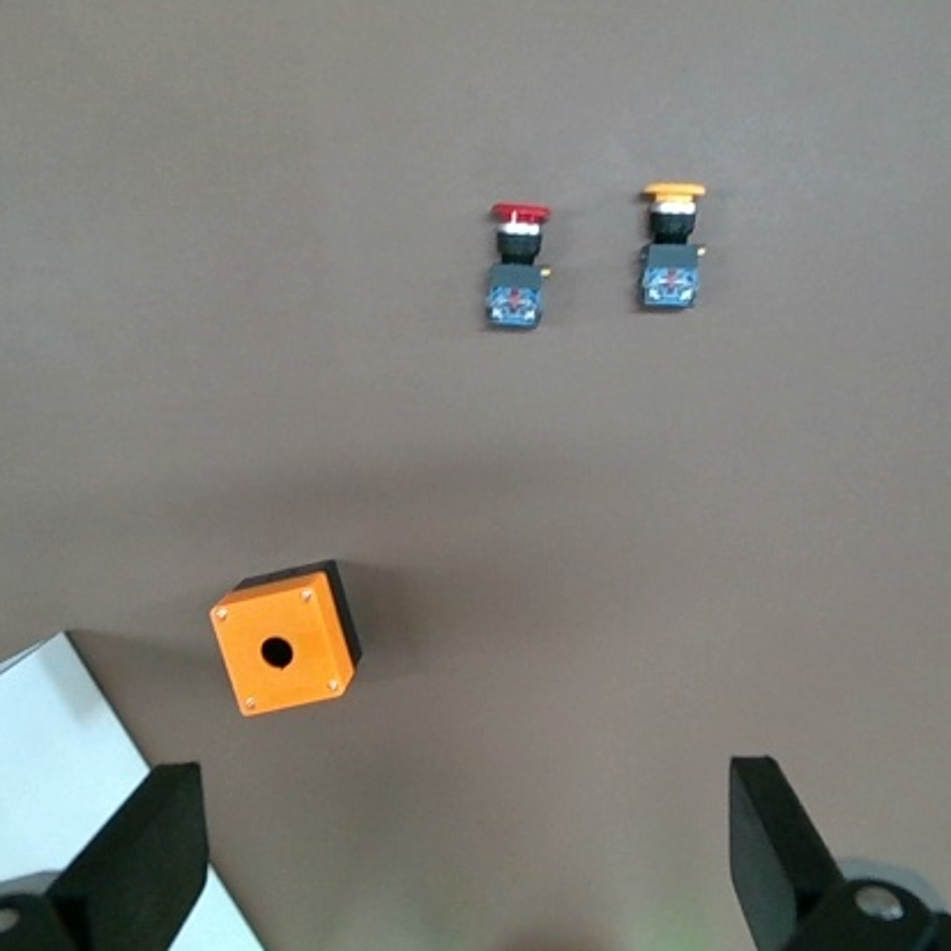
Question: Check whether the orange box seen at <282, 625> sits less than 21 centimeters away from the jaw tips.
Answer: No

